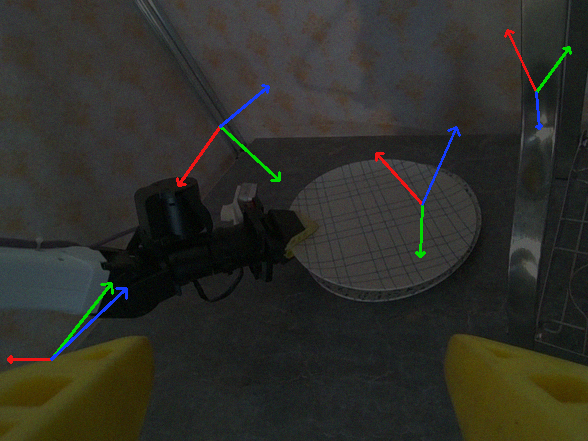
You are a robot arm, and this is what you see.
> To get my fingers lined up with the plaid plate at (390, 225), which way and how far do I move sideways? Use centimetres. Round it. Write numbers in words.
thirteen centimetres to the right
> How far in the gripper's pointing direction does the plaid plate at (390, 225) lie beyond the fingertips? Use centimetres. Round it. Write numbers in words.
thirty-nine centimetres
